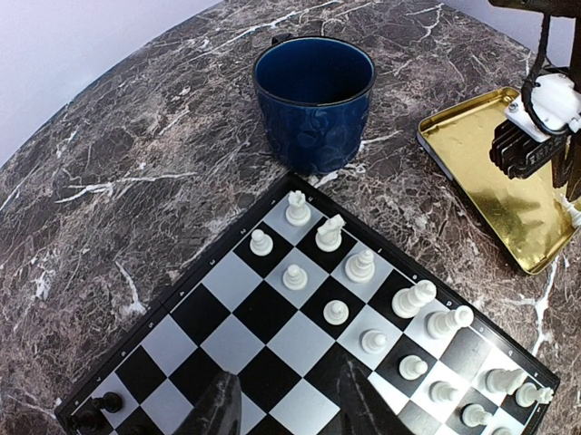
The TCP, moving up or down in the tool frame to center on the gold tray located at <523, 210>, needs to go 0.2 cm up.
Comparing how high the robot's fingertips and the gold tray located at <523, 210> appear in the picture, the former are lower.
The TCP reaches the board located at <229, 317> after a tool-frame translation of 3.9 cm to the left, 5.4 cm down and 9.2 cm forward.
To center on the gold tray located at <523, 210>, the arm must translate right.
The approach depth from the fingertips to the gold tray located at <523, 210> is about 14.8 cm.
